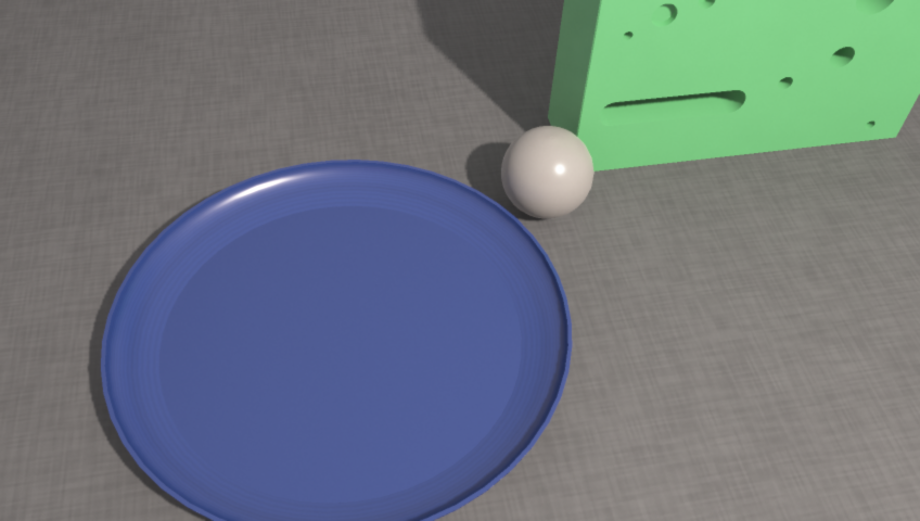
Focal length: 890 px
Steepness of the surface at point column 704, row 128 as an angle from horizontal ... 90°
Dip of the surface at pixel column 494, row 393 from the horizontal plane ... 0°
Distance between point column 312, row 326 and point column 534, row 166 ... 0.11 m
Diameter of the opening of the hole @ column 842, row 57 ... 0.01 m
